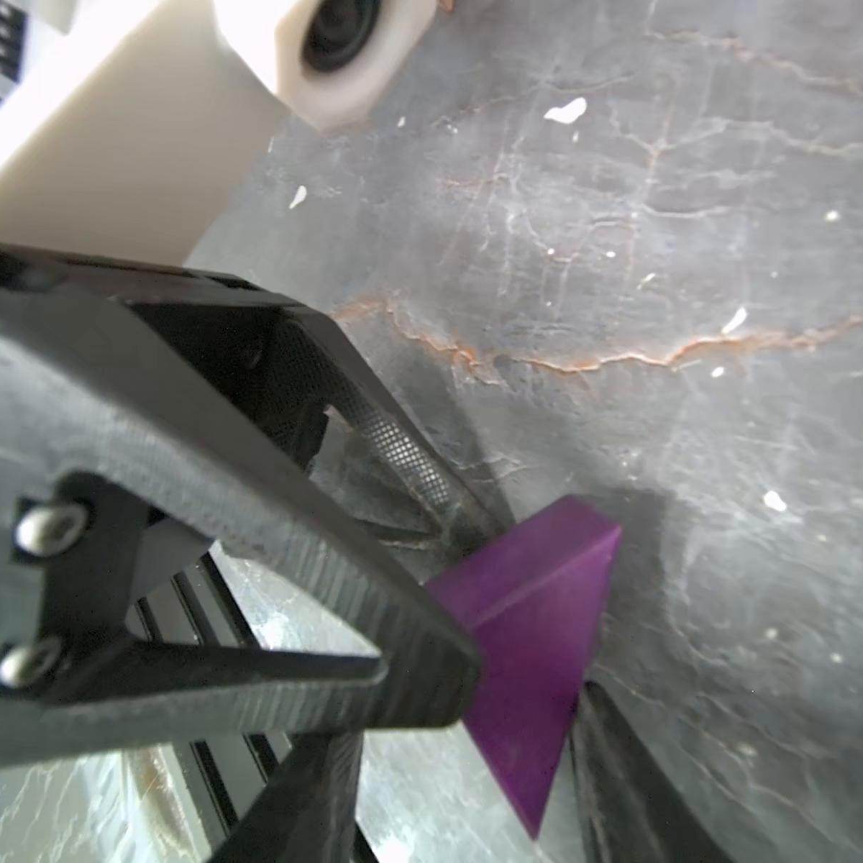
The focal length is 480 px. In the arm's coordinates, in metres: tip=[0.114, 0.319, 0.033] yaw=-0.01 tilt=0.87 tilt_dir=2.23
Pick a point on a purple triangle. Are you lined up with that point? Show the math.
Purple triangle: pixel (532, 658)
Spot straight below the gripper: (469, 705)
Offset right in the image ~ 0.014 m
Offset up in the image ~ 0.009 m
Image right, in the arm's axes = (cos(yaw), sin(yaw)) = (cos(-0.01), sin(-0.01)) = (1.000, -0.010)
Image up, in the arm's axes = (-sin(yaw), cos(yaw)) = (0.010, 1.000)
Move = offset right * image right + offset up * image up = 0.014 * (1.000, -0.010) + 0.009 * (0.010, 1.000) = (0.014, 0.009) m
Target = tip + move = (0.114, 0.319) + (0.014, 0.009) = (0.128, 0.328) m
Distance to move = sqrt(0.014**2 + 0.009**2) = 0.017 m
Lined up (within 0.02 m)? 0.017 < 0.02, so yes
